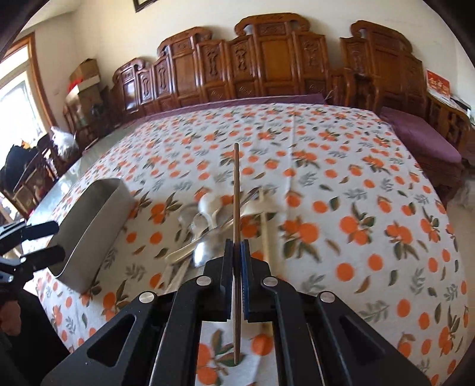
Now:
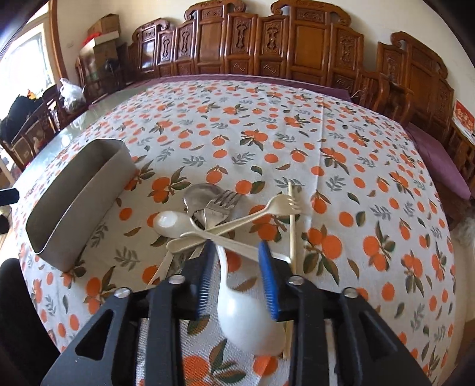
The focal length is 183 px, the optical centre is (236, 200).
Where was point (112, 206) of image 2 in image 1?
[119, 233]
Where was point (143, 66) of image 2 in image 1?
[128, 107]
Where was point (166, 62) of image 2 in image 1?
[149, 101]
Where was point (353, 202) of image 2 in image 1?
[326, 192]
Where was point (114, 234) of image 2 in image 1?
[123, 255]
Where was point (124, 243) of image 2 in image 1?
[132, 260]
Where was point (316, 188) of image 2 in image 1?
[289, 187]
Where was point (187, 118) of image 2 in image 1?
[174, 151]
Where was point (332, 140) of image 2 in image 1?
[302, 143]
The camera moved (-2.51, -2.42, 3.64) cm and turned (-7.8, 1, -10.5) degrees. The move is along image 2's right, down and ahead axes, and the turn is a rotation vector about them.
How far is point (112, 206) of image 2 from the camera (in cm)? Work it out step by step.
Match in image 1: (119, 233)
Lens distortion: too large to triangulate
Estimated depth: about 21.4 cm
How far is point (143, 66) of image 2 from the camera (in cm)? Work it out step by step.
Match in image 1: (128, 107)
Lens distortion: too large to triangulate
Estimated depth: about 126.3 cm
